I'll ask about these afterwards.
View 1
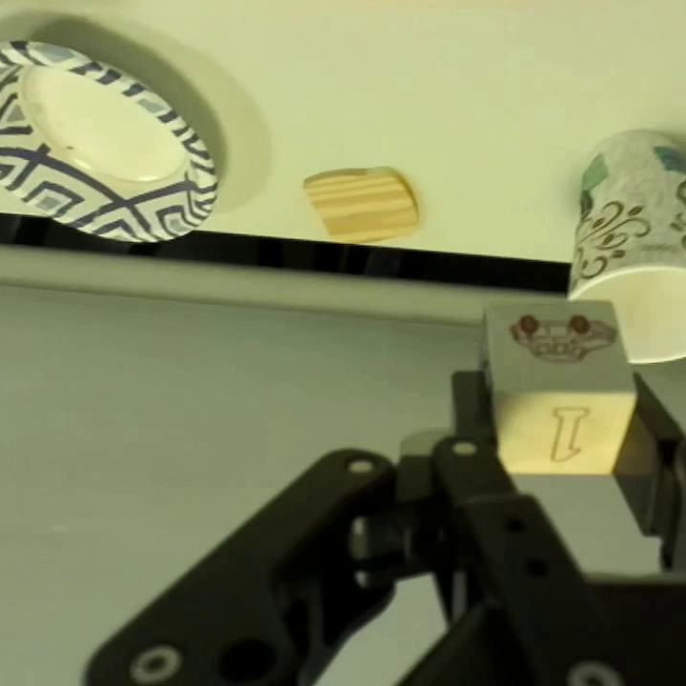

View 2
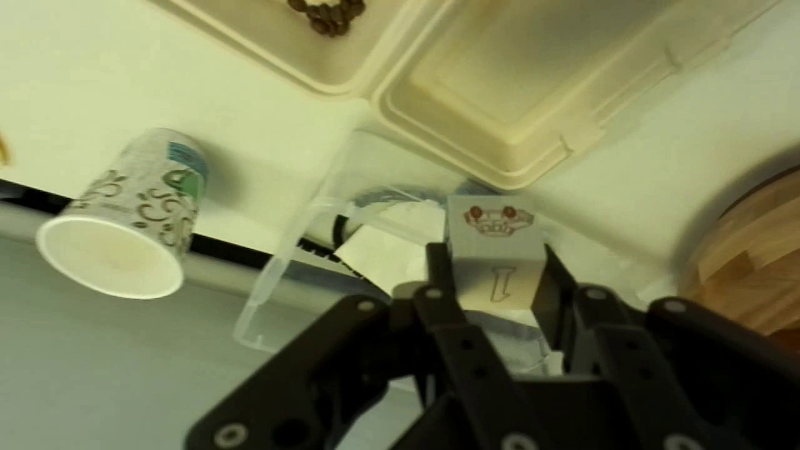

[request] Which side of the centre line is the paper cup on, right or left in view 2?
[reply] left
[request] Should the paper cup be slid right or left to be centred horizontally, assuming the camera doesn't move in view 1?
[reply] left
